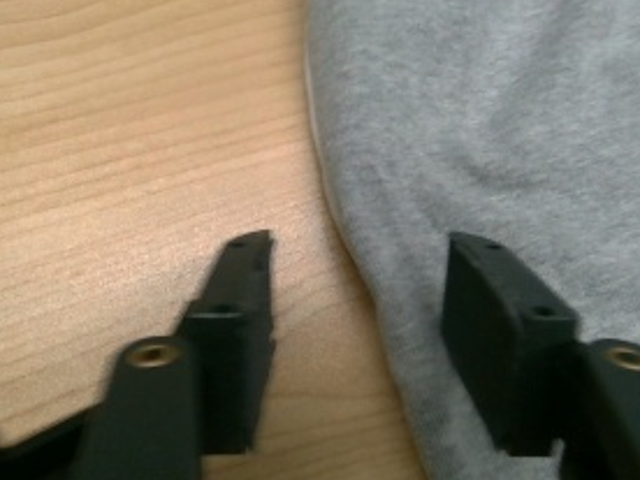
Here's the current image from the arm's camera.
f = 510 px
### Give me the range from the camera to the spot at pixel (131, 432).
2.1 inches

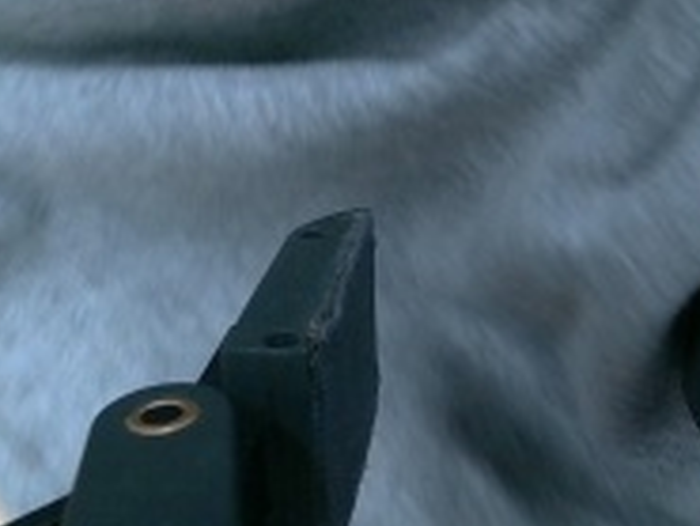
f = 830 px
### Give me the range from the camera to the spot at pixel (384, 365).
4.3 inches

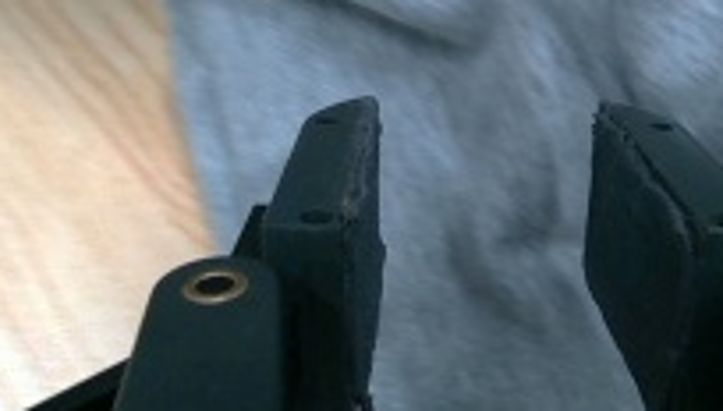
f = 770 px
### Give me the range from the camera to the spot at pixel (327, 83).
4.5 inches

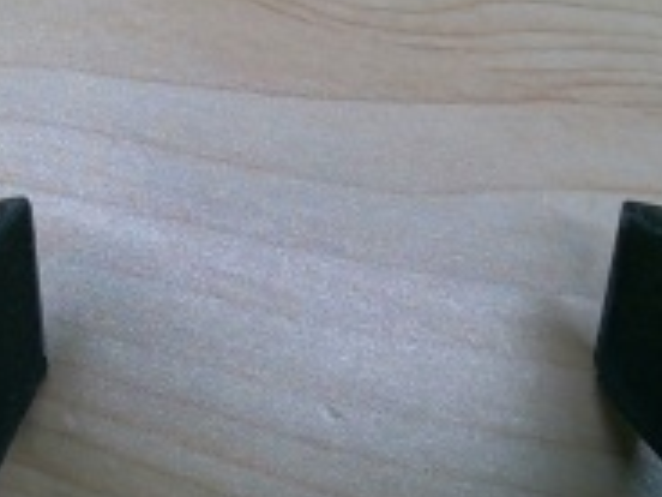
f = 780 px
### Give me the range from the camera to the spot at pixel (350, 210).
4.5 inches

